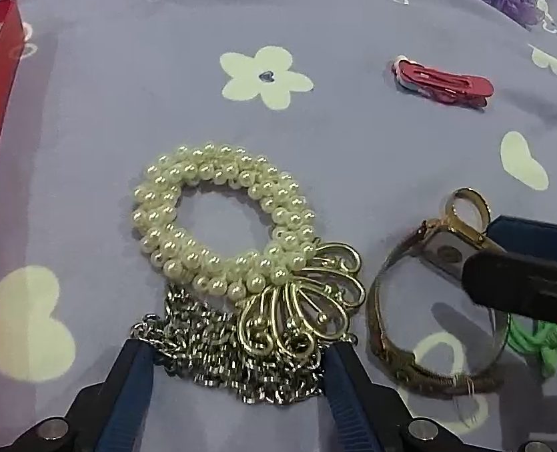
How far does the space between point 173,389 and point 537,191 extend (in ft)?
0.665

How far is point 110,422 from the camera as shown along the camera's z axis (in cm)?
7.7

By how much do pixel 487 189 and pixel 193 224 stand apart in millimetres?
141

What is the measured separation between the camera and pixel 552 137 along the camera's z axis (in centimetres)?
22.2

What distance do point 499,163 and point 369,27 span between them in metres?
0.108

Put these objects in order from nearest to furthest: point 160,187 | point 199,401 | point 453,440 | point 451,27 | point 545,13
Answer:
point 453,440 < point 199,401 < point 160,187 < point 451,27 < point 545,13

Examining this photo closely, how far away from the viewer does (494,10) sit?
0.282m

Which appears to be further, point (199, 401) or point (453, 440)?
point (199, 401)

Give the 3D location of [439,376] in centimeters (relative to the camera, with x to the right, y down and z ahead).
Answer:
(5.5, 4.9, 12.4)

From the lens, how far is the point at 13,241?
12.2 centimetres

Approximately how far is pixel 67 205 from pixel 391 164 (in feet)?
0.436

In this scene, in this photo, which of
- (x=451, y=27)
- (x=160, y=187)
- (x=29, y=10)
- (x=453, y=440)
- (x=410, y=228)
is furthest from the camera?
(x=451, y=27)

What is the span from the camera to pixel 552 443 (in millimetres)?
118

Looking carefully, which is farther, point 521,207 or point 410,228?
point 521,207

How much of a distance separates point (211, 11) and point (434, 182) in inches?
5.65

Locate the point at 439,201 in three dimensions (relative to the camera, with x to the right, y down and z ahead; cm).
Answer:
(7.1, -1.1, 17.1)

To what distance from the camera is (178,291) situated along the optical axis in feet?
0.413

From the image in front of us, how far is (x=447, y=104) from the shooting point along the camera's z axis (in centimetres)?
20.7

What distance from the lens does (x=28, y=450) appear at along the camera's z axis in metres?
0.062

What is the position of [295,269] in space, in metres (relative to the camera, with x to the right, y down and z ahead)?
(0.005, 0.014, 0.134)

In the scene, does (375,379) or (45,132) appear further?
(45,132)

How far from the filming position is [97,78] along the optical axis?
0.166 m
